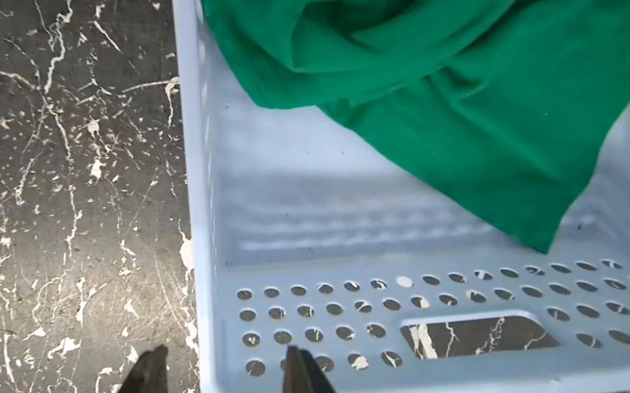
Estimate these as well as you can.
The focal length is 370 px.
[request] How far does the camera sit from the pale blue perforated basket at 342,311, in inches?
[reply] 7.8 inches
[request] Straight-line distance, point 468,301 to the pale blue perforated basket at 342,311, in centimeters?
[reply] 6.6 centimeters
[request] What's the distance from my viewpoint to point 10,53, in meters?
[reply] 0.148 meters
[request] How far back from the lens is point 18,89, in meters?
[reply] 0.154 meters
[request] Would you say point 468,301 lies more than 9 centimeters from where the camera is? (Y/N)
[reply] Y
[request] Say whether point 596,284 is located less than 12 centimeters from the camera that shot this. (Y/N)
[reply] N
